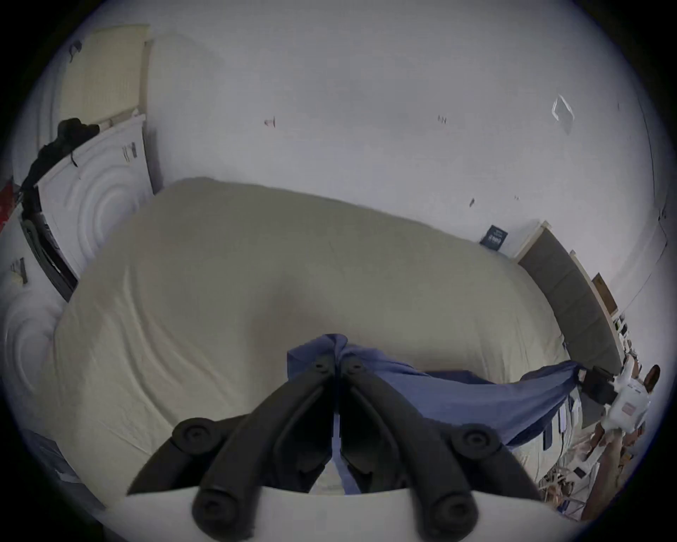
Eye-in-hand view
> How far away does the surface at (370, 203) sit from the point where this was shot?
Around 86.5 centimetres.
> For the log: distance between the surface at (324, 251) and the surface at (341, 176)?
Straight line: 40.8 centimetres.
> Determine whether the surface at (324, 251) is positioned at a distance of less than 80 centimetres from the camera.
yes
